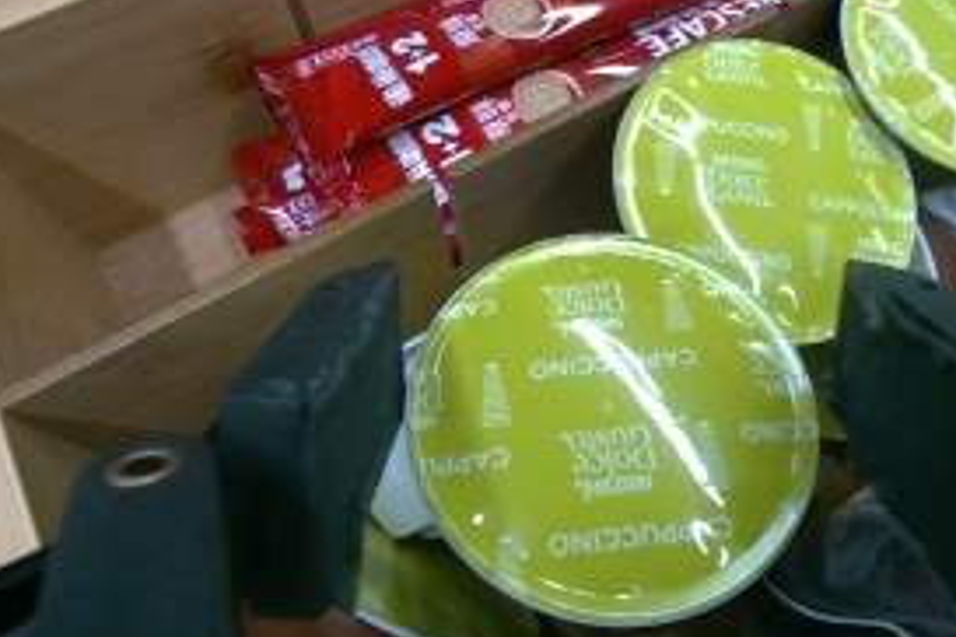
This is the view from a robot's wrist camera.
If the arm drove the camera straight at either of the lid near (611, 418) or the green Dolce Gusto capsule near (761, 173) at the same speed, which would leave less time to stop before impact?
the lid
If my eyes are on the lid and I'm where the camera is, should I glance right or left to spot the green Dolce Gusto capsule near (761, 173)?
right
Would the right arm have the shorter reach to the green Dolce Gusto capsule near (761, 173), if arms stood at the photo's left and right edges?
yes
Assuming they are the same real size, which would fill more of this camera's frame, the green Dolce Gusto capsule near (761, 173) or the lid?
the lid
